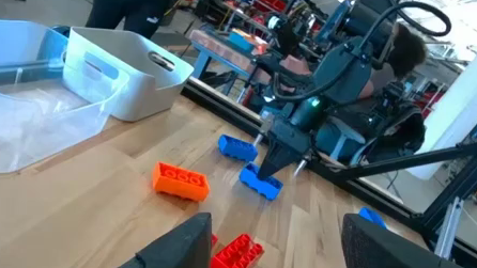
1. Which should be considered farther from the gripper's fingertips, the red block located at column 235, row 258 or the blue block located at column 268, row 187? Format: JSON
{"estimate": "blue block"}
2. Is the orange block located at column 181, row 183 at a distance of more than 30 inches from the gripper's fingertips, in a straight line? Format: JSON
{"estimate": false}
